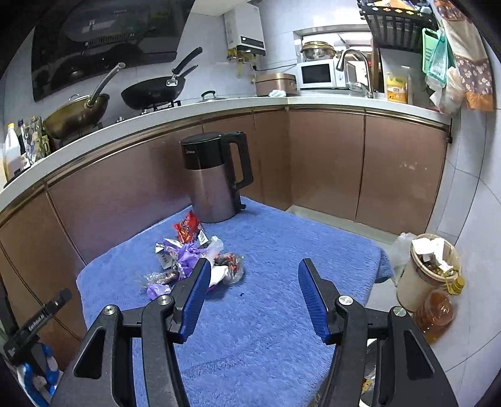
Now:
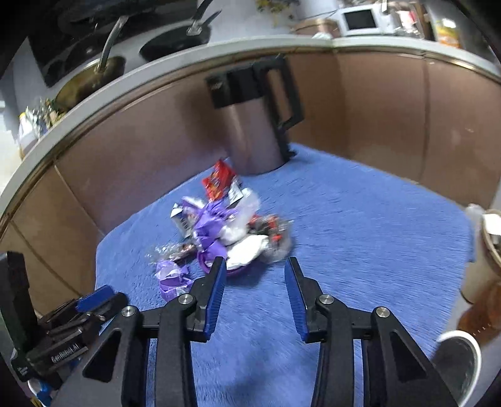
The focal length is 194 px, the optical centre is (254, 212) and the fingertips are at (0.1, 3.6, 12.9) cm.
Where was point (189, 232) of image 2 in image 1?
[169, 264]
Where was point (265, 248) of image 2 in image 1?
[226, 274]
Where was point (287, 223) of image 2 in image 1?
[240, 258]
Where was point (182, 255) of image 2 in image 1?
[166, 281]
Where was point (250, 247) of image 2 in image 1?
[217, 273]
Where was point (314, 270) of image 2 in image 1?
[259, 287]
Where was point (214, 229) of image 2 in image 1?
[192, 262]
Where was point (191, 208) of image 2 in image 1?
[172, 247]
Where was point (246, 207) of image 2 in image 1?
[215, 247]
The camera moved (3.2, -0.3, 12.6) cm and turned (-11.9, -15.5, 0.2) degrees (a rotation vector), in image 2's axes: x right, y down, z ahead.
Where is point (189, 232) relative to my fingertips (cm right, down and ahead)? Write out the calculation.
In image 1: (169, 264)
Lens distortion: too large to triangulate
Estimated depth ≈ 32.1 cm
Right of the camera ≈ -11.2 cm
Down from the camera ≈ 3.4 cm
From the fingertips = (right, down, depth) - fingertips = (-11.2, 3.4, 32.1) - (0.1, 3.6, 12.9) = (-11.3, -0.2, 19.2) cm
If I closed now, would that point be between the fingertips? no
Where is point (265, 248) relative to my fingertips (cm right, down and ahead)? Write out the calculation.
In image 1: (226, 274)
Lens distortion: too large to triangulate
Estimated depth ≈ 23.0 cm
Right of the camera = (x - centre x) * depth / focal length = (265 - 254) * 23.0 / 194 = 1.3 cm
Down from the camera = (y - centre y) * depth / focal length = (248 - 212) * 23.0 / 194 = 4.3 cm
From the fingertips = (right, down, depth) - fingertips = (1.3, 4.3, 23.0) - (0.1, 3.6, 12.9) = (1.2, 0.7, 10.1) cm
If I closed now, would that point be between the fingertips? no
